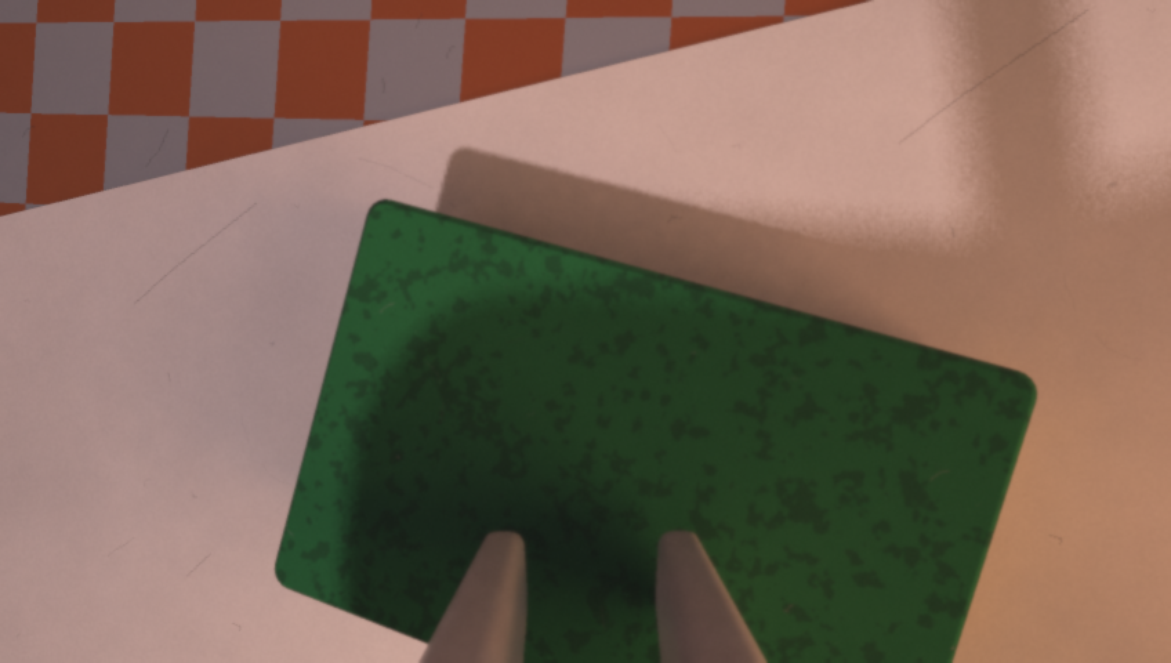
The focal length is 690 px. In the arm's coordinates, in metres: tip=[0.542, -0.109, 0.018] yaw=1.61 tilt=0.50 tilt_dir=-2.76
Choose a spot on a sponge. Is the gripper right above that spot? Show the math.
Sponge: pixel (640, 445)
Going straight down, the gripper lands at: (598, 555)
Error right in the picture ≈ 0.007 m
Error up in the picture ≈ 0.017 m
Picture right, in the arm's axes = (cos(yaw), sin(yaw)) = (cos(1.61), sin(1.61)) = (-0.039, 0.999)
Picture up, in the arm's axes = (-sin(yaw), cos(yaw)) = (-0.999, -0.039)
Move = error right * picture right + error up * picture up = 0.007 * (-0.039, 0.999) + 0.017 * (-0.999, -0.039) = (-0.017, 0.006) m
Goal = tip + move = (0.542, -0.109) + (-0.017, 0.006) = (0.525, -0.103) m
Length of the move = sqrt((-0.017)^2 + 0.006^2) = 0.018 m
Lined up (within 0.02 m)? 0.018 < 0.02, so yes
